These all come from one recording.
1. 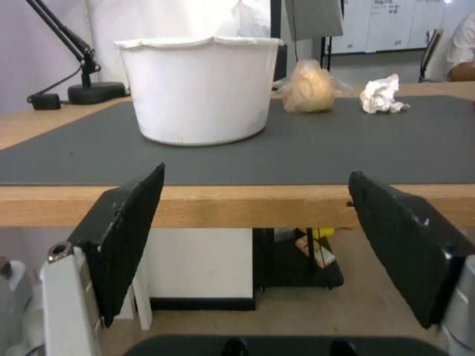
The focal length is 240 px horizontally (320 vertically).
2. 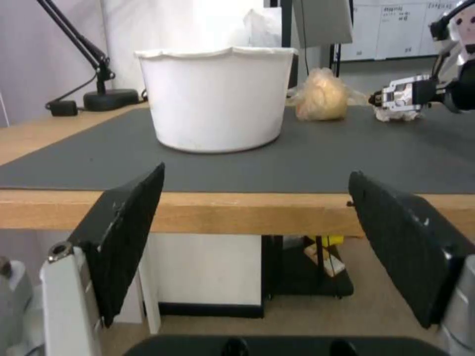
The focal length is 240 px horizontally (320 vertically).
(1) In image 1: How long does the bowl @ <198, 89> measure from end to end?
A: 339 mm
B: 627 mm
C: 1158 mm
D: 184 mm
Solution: D
